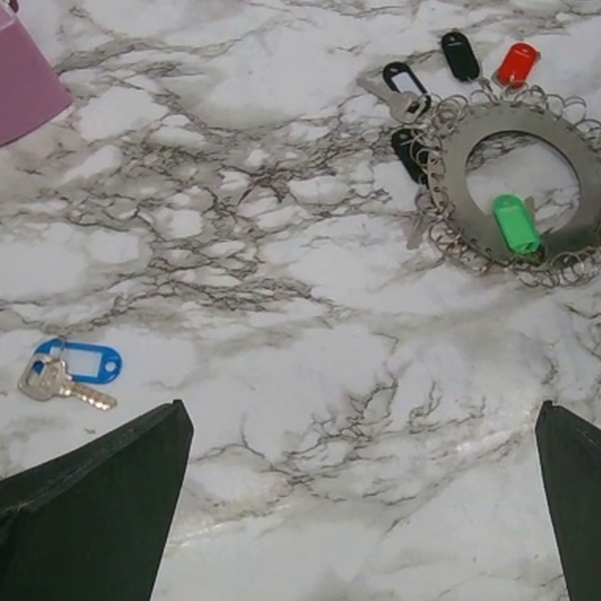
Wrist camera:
Question: If the image were flipped top-to-bottom, would the red key seen at [521, 57] lie to the left or right of the silver key seen at [49, 383]?
Answer: Right

Question: In a mirror-image copy of this photo, is the red key seen at [521, 57] to the right or left of the silver key seen at [49, 383]?
Answer: Left

